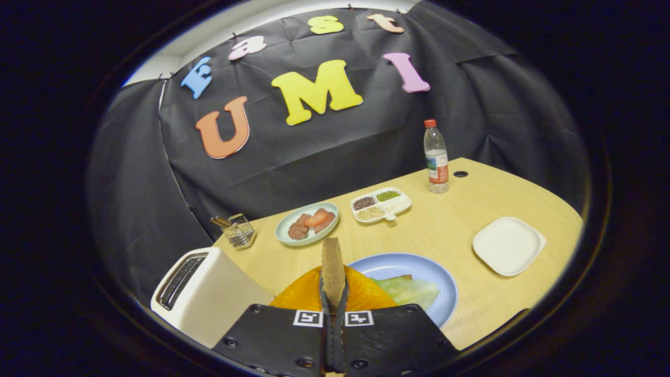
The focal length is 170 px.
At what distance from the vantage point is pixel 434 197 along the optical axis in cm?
43.8

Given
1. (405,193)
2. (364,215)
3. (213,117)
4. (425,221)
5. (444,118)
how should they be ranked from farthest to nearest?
(444,118) > (213,117) > (405,193) > (364,215) > (425,221)

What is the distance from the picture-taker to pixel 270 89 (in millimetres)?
598

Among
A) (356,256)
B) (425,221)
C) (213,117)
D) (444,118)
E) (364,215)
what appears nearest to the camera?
(356,256)

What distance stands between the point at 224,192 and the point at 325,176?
0.52m

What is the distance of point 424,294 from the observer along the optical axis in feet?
0.52

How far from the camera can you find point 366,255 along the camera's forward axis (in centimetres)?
31.2

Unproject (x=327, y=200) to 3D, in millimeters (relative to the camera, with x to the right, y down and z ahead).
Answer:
(-47, 41, 650)

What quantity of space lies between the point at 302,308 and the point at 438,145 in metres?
0.47

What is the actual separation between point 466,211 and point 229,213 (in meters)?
0.98

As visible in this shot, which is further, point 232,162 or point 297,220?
point 232,162

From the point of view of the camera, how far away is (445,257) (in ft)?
0.76

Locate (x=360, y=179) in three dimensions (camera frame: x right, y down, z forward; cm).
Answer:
(9.4, -6.2, 77.7)

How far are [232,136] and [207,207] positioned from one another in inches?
17.91

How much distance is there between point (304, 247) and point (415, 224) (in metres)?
0.28

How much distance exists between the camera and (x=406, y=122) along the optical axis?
69.6 centimetres

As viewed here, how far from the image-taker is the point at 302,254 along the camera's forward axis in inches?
14.64

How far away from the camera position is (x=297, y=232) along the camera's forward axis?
1.482 ft

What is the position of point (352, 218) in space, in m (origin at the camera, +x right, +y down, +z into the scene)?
(0.034, 0.086, 0.474)

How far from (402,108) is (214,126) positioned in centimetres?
93.6

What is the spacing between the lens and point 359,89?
24.98 inches

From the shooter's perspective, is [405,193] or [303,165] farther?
[303,165]
